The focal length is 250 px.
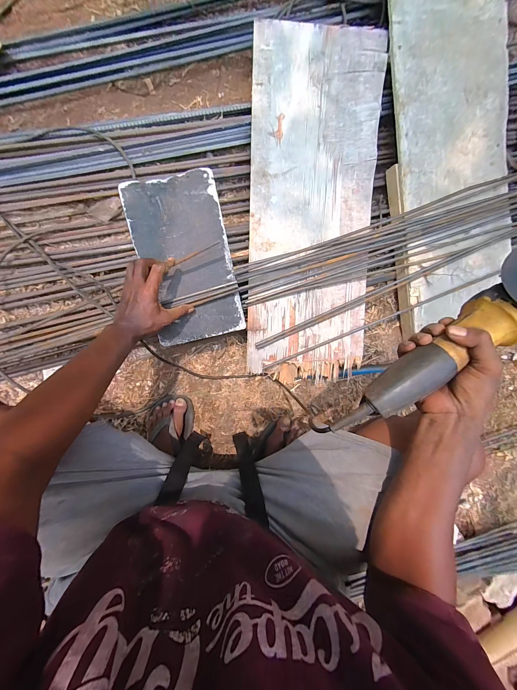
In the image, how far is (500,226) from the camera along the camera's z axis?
0.654 m

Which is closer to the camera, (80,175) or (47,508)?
(47,508)

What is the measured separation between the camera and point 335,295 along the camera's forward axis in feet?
2.093

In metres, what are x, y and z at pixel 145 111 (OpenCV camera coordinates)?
(-0.276, -0.570, 0.617)

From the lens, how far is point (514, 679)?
0.791 m

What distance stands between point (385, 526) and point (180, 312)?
1.616ft

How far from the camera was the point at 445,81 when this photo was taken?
58.9cm

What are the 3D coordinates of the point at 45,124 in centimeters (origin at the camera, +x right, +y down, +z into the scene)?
(-49.8, -51.4, 59.0)

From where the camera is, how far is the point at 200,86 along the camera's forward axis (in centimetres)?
62.6

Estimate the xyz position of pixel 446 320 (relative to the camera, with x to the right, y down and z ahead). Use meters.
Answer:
(0.258, -0.034, 0.347)

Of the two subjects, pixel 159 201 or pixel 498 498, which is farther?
pixel 498 498

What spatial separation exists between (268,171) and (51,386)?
0.611 metres

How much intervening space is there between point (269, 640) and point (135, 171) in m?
0.801

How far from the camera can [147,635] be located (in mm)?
187

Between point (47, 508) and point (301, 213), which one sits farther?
point (301, 213)

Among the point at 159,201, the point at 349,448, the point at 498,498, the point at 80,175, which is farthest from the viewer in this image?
the point at 498,498

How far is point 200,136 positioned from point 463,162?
0.647m

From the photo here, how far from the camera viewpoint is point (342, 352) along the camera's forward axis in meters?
0.651

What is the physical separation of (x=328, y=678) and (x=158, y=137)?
0.891 m

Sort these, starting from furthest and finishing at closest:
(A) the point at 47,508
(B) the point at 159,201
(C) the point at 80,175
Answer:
(C) the point at 80,175, (B) the point at 159,201, (A) the point at 47,508

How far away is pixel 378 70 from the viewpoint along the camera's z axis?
578 mm

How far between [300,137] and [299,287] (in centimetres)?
34.5

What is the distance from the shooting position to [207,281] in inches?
22.26
